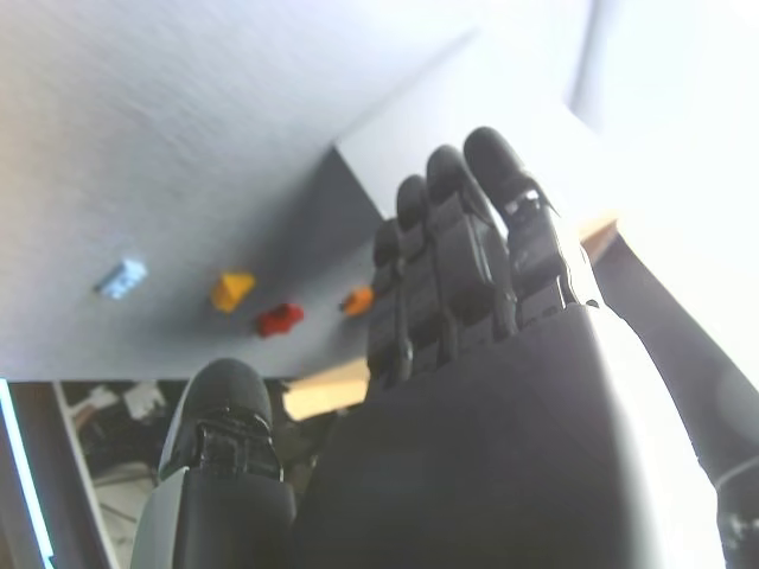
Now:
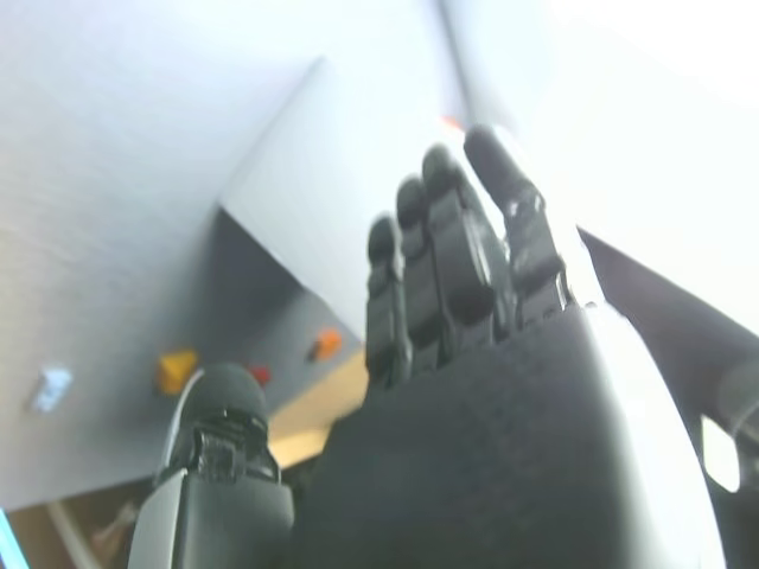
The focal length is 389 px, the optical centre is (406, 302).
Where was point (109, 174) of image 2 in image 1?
[254, 88]
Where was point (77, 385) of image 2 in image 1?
[147, 281]
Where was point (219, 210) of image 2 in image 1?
[332, 150]
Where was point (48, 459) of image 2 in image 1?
[93, 342]
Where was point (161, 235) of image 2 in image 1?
[273, 159]
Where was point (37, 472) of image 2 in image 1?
[79, 351]
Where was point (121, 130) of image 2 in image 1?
[282, 48]
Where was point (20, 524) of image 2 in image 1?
[26, 391]
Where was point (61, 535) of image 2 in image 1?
[61, 410]
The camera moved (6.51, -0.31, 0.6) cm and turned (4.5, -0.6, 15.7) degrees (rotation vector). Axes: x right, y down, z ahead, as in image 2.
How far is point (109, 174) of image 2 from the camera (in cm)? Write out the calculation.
Same point in image 1: (254, 88)
Lens distortion: small
With the camera's turn undone = (254, 88) rotated by (-4.5, 0.6, -15.7) degrees = (218, 173)
Disparity in x = 218 - 109 = 109 px
Pixels from centre = 218 - 406 = -188 px
Depth = (focal length * move right - pixels from centre * move ahead) / disparity = (389 * 6.51 - (-188) * 0.6) / 109 = (2532.39 - (-112.8)) / 109 = 2645.19 / 109 = 24.3 cm
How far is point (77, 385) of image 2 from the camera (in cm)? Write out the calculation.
Same point in image 1: (147, 281)
Lens distortion: small
With the camera's turn undone = (147, 281) rotated by (-4.5, 0.6, -15.7) degrees = (159, 381)
Disparity in x = 159 - 77 = 82 px
Pixels from centre = 159 - 406 = -247 px
Depth = (focal length * move right - pixels from centre * move ahead) / disparity = (389 * 6.51 - (-247) * 0.6) / 82 = (2532.39 - (-148.2)) / 82 = 2680.59 / 82 = 32.7 cm
